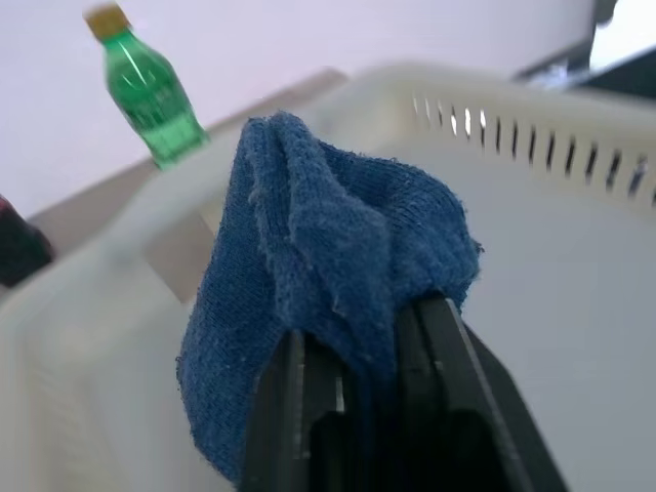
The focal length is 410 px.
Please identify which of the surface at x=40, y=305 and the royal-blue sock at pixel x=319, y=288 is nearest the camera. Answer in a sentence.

Of the royal-blue sock at pixel x=319, y=288 and the surface at x=40, y=305, the one nearer the lens is the royal-blue sock at pixel x=319, y=288.

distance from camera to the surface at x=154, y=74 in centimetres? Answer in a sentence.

The distance between the camera and the surface at x=154, y=74 comes out to 32.6 cm.

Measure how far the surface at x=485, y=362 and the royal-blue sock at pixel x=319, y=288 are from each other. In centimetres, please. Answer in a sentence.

The vector from the surface at x=485, y=362 to the royal-blue sock at pixel x=319, y=288 has a length of 2.9 cm.

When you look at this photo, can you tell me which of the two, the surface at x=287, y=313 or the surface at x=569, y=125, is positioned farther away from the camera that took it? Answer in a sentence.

Between the surface at x=287, y=313 and the surface at x=569, y=125, the one lying at greater depth is the surface at x=569, y=125.

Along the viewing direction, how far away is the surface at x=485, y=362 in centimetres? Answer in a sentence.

In this image, the depth of the surface at x=485, y=362 is roughly 6.2 cm.

